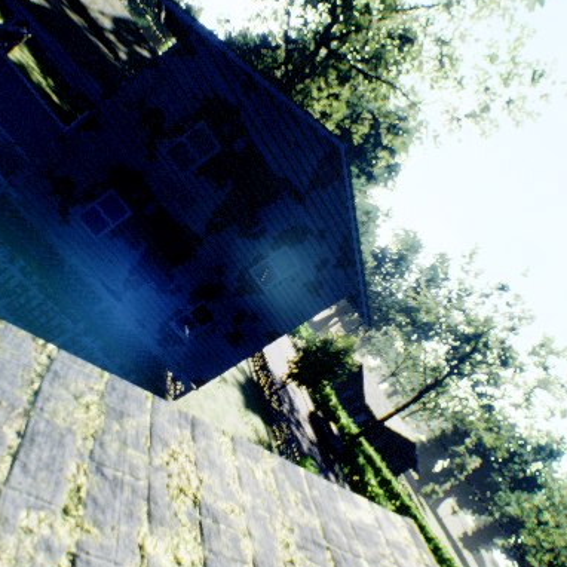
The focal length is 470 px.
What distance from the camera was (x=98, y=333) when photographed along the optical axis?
15930 mm

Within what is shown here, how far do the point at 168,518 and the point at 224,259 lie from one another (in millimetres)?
14137

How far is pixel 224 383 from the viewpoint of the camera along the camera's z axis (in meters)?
26.4

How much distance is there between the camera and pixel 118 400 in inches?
113

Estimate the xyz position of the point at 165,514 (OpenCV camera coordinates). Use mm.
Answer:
(-624, 1207, 2410)

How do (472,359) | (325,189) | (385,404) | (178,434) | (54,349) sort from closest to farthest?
(54,349), (178,434), (325,189), (472,359), (385,404)

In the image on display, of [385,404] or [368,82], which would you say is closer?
[368,82]

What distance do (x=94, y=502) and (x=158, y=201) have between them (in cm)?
1364

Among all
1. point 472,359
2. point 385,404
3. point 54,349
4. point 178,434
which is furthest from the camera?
point 385,404

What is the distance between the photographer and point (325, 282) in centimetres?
1764

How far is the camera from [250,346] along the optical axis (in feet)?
59.4

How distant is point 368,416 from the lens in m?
65.6

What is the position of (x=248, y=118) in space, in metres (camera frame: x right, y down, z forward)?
(-1.13, -5.05, 14.49)

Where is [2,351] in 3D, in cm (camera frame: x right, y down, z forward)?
(-160, 38, 249)

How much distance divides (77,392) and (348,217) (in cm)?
1473

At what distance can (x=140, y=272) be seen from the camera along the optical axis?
1577 cm

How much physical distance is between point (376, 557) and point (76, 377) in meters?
2.47

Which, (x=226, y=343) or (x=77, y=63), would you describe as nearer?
(x=77, y=63)

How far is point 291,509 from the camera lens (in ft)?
10.6

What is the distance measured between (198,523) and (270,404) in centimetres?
2950

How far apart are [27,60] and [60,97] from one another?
285 cm

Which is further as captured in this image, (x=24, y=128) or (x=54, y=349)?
(x=24, y=128)

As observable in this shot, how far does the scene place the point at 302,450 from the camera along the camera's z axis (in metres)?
34.2
